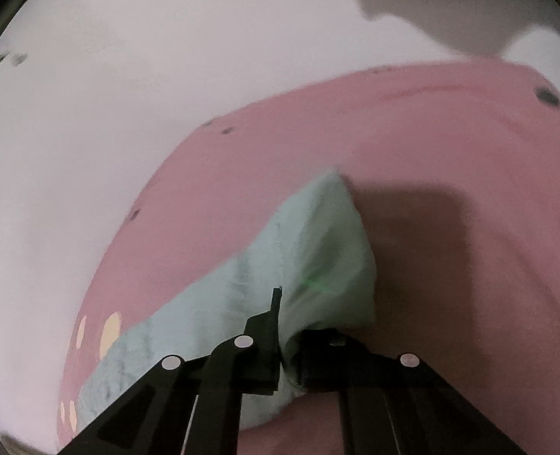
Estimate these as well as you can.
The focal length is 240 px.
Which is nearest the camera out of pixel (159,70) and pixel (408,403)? pixel (408,403)
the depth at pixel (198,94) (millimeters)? 637 mm
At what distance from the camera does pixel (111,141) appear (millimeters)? 614 mm
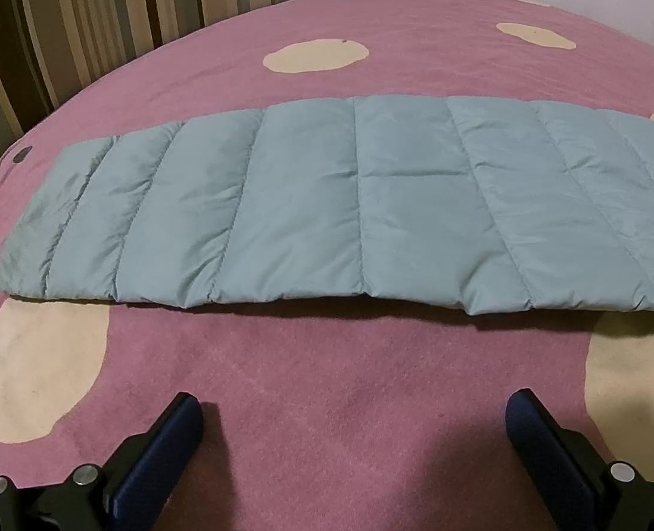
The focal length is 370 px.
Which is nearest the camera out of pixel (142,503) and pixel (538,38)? pixel (142,503)
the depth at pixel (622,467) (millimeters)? 54 mm
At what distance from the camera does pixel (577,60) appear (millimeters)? 301 mm
